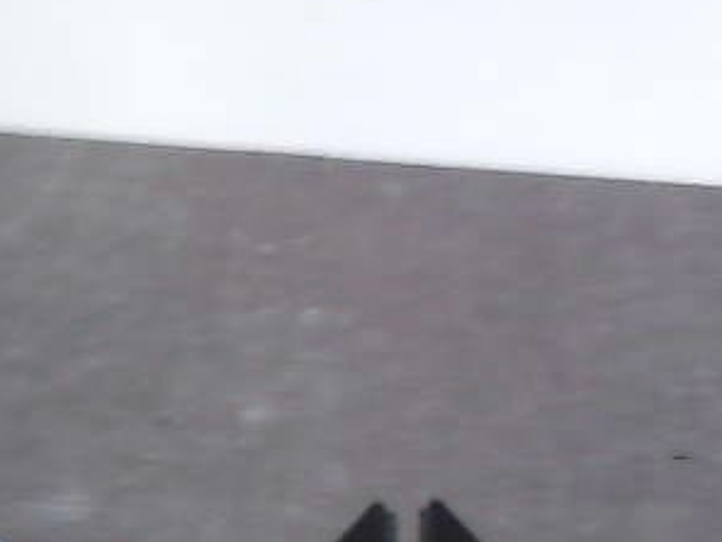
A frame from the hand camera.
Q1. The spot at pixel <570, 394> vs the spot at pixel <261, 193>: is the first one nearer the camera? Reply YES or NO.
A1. YES

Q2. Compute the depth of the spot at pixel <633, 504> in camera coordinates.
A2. 450 millimetres or so.

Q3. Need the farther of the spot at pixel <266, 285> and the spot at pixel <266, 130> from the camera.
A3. The spot at pixel <266, 130> is further away.

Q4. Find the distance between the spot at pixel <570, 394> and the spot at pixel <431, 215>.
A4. Roughly 187 millimetres.

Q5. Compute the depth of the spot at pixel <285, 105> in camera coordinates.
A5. Looks like 712 millimetres.

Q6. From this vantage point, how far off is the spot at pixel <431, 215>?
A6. Roughly 664 millimetres from the viewpoint.

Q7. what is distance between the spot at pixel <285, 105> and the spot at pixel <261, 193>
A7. Looks like 73 millimetres.

